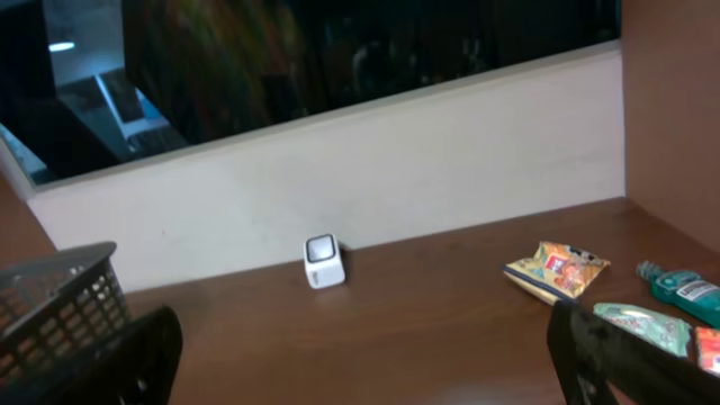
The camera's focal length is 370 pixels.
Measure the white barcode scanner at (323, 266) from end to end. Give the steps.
Physical size ≈ 13.3 cm
Edges: (317, 236), (328, 285)
Apparent size = √((328 - 317)² + (285 - 236)²) = 50 px
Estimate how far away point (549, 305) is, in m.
0.67
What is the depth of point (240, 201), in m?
1.00
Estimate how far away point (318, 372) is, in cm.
65.9
